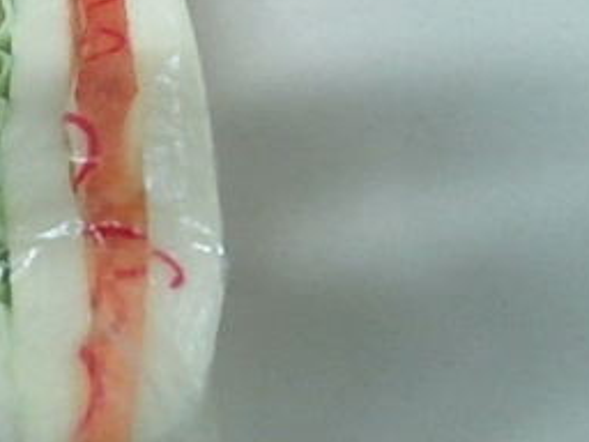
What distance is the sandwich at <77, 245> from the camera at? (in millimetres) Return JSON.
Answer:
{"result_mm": 133}
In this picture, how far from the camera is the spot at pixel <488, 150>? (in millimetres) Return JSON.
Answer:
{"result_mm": 250}
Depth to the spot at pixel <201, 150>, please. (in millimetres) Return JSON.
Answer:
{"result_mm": 142}
